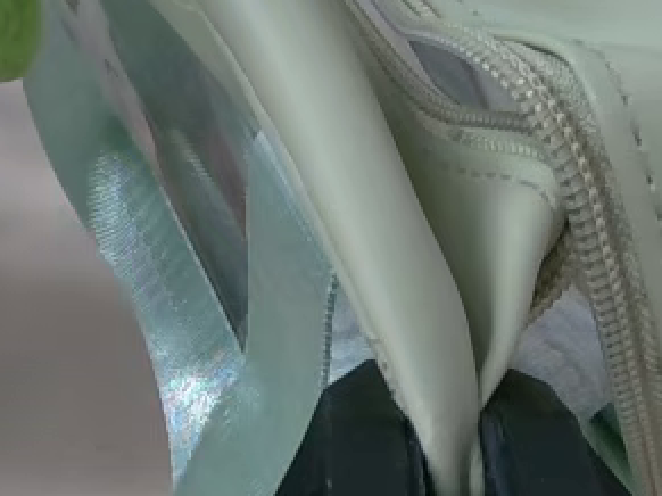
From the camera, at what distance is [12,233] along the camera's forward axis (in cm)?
30.4

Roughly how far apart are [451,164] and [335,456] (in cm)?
3.2

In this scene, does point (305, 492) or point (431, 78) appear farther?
point (431, 78)

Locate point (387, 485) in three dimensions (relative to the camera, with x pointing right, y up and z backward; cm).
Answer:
(0.4, -1.8, -6.7)

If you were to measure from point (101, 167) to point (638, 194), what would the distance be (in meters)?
0.155

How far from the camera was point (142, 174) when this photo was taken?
0.201 metres

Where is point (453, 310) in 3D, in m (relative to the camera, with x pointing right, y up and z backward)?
(0.011, -0.005, -0.078)

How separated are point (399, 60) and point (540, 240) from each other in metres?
0.025

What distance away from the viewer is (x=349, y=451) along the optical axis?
71mm

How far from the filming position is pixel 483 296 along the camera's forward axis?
82mm

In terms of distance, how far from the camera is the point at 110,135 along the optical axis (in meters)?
0.207

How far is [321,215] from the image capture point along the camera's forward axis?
0.081 meters

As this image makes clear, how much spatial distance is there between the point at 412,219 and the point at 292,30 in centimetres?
2.2

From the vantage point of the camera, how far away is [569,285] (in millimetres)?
83

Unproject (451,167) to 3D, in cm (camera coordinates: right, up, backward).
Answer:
(1.2, 0.8, -8.7)

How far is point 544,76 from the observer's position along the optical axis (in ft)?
0.268

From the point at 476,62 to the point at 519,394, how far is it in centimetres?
3.1

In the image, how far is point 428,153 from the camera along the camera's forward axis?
8.9 cm
